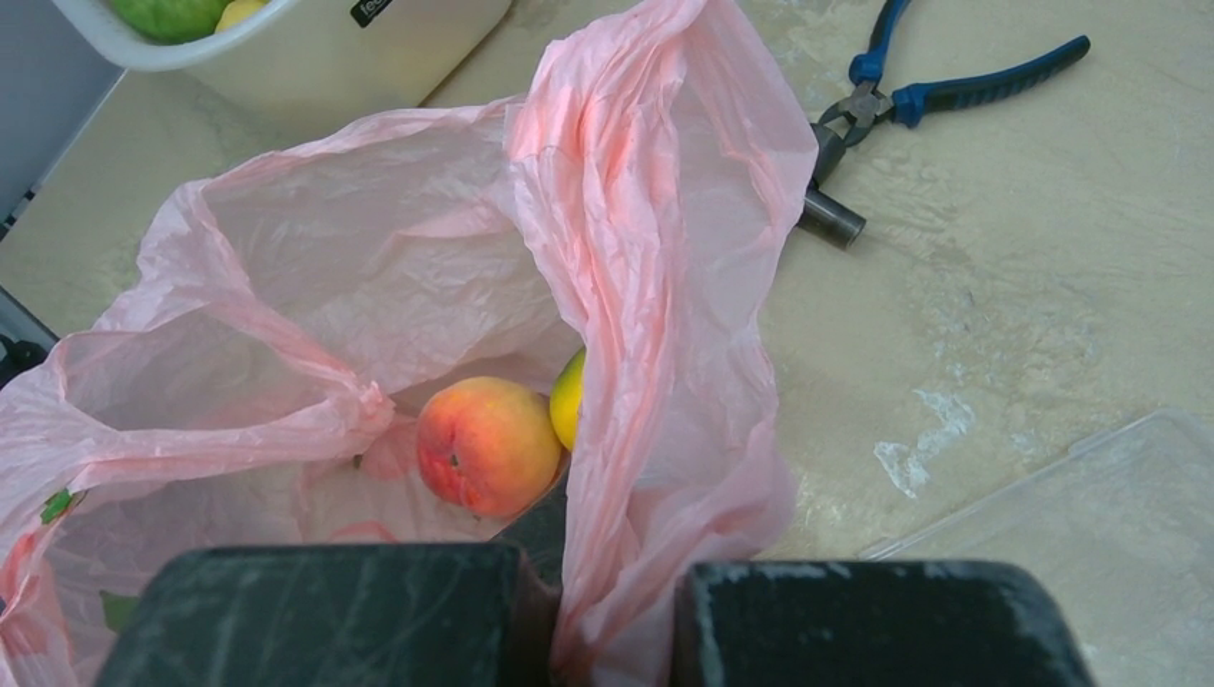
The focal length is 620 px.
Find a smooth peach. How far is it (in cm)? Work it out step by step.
Pixel: (487, 437)
Edges: (418, 422), (557, 468)
Size in the image = √((557 - 418)² + (468 - 422)²) = 146 px
Real size ≈ 7.7 cm
Distance = focal length × real size / size in the image = 620 × 7.7 / 146 = 32.7 cm
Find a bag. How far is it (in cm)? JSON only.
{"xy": [411, 256], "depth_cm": 30.1}
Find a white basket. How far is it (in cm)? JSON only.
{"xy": [314, 70], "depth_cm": 38.8}
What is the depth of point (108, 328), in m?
0.222
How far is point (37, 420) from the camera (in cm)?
19.5
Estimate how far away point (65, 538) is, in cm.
18.3
